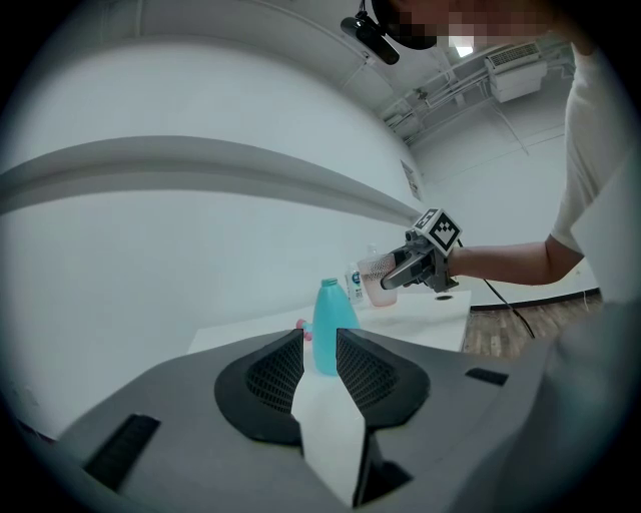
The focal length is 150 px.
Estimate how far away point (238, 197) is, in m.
0.636
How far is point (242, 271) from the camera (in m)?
0.598
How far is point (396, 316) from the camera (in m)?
0.388
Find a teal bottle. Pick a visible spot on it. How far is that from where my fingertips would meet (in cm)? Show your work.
Where the fingertips would meet: pixel (330, 326), depth: about 11.0 cm
Teal bottle: pixel (330, 310), depth: about 20.7 cm
Forward = object depth - fingertip depth = 20.7 - 11.0 = 9.7 cm
Right of the fingertips: about 0.6 cm
Down from the fingertips: about 2.2 cm
Straight-line distance = sqrt(forward^2 + right^2 + down^2) = sqrt(9.7^2 + 0.6^2 + 2.2^2) = 10.0 cm
